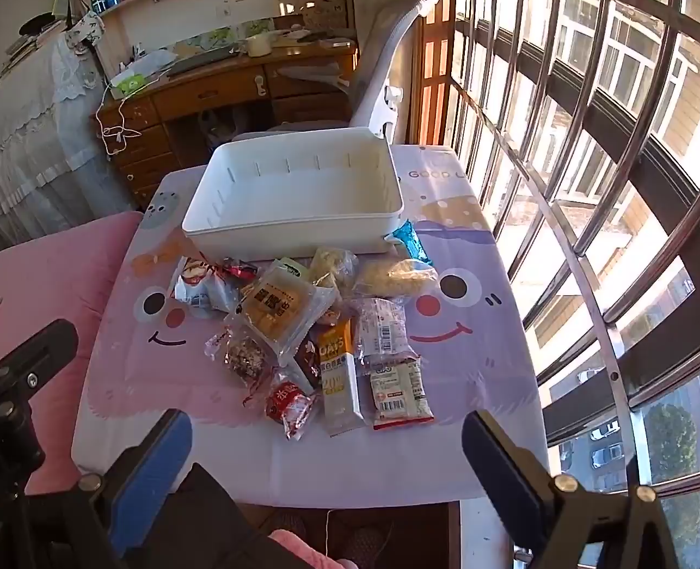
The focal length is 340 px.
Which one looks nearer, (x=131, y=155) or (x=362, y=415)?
(x=362, y=415)

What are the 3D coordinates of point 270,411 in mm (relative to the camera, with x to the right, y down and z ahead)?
(-88, 141, 342)

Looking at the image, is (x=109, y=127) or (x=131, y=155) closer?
(x=109, y=127)

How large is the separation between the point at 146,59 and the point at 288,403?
1696 mm

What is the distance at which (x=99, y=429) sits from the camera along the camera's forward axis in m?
0.343

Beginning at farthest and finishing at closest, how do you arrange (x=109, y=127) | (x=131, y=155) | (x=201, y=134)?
(x=201, y=134) > (x=131, y=155) > (x=109, y=127)

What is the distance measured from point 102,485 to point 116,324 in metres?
0.504

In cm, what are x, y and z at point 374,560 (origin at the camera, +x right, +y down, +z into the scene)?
(9.0, 79.5, 72.2)

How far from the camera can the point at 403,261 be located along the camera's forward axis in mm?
436

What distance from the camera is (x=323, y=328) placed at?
42.1cm

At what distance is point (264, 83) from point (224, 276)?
1006mm

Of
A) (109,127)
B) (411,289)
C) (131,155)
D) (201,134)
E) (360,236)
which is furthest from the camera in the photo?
(201,134)

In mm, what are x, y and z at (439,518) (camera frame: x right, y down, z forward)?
(287, 695, 798)

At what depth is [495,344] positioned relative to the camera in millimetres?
400

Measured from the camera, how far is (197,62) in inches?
42.15

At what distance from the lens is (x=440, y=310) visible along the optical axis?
43.4 centimetres

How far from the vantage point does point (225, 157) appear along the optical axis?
57.6 cm

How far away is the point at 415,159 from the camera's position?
25.14 inches

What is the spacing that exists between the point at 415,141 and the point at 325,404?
97.1 cm

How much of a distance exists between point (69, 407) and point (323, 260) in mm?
639

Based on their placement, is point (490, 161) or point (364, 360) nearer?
point (364, 360)

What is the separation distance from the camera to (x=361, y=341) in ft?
1.228

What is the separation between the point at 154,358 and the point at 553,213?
2.124ft
